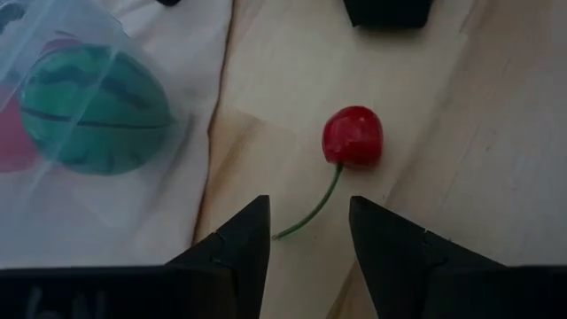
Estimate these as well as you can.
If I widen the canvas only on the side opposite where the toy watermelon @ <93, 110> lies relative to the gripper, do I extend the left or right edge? right
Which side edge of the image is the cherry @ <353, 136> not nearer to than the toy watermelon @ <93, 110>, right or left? left
